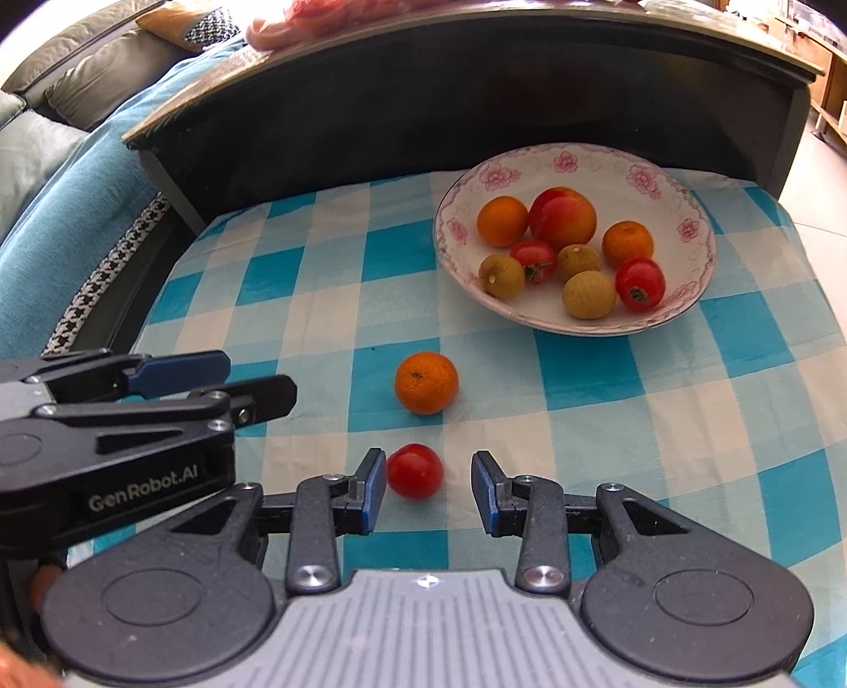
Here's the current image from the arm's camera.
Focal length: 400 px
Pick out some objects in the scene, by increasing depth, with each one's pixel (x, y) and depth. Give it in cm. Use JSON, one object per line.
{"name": "red tomato", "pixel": [415, 471], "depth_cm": 17.9}
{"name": "red tomato", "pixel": [640, 285], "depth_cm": 18.2}
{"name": "orange tangerine", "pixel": [425, 382], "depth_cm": 19.5}
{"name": "orange tangerine", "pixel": [624, 240], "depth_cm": 20.3}
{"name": "red tomato", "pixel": [538, 259], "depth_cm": 21.2}
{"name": "red apple", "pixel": [559, 217], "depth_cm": 21.3}
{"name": "orange tangerine", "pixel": [502, 221], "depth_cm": 23.4}
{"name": "white floral plate", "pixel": [620, 186], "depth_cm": 24.8}

